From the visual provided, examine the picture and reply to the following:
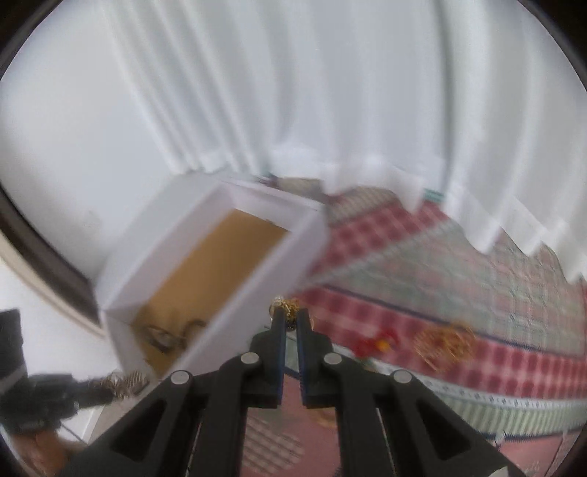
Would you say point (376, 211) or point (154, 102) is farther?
point (154, 102)

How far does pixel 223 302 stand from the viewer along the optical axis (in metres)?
0.44

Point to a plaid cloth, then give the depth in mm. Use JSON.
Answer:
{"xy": [459, 279], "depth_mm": 328}

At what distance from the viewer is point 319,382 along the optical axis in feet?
0.22

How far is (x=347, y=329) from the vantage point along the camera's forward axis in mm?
345

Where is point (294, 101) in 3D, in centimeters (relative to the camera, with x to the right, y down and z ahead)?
(1.1, -36.0, 45.1)

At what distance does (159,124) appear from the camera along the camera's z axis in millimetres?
716

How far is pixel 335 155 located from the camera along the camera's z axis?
46.7cm

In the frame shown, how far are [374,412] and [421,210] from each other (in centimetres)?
50.3

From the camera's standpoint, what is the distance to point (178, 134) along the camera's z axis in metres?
0.75

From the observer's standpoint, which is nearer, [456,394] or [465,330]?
[456,394]

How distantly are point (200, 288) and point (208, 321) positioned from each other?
8.9 centimetres

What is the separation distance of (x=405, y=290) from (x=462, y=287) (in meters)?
0.12

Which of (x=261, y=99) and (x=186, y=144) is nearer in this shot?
(x=261, y=99)

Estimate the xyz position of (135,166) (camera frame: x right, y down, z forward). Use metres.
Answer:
(-0.677, -0.378, 0.765)

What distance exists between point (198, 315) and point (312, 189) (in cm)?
41.6

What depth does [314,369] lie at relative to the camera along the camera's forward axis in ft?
0.23

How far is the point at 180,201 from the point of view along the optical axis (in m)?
0.77
